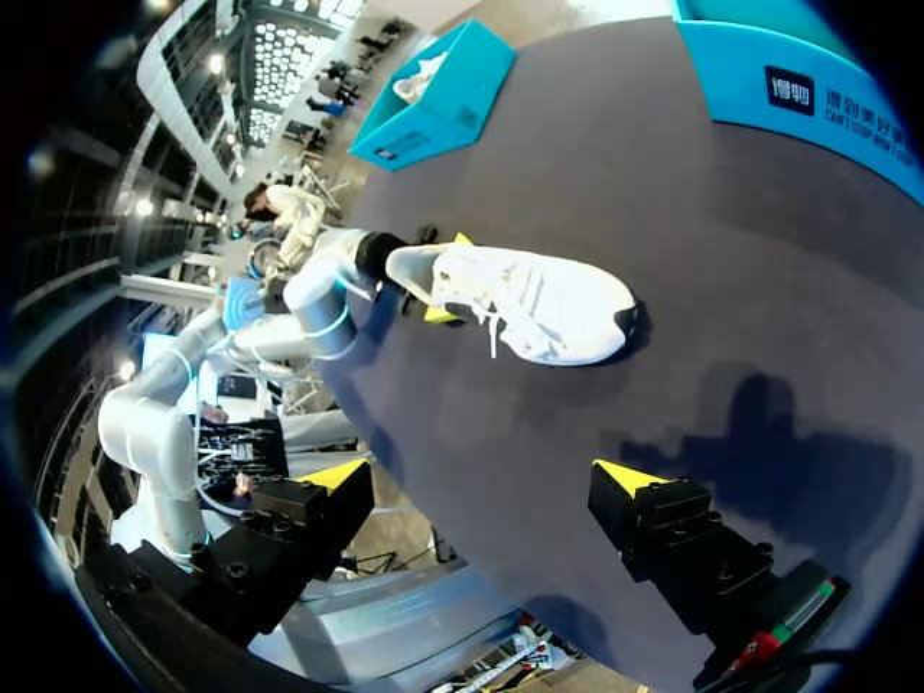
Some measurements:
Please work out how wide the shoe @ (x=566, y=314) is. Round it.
It measures about 4 inches.
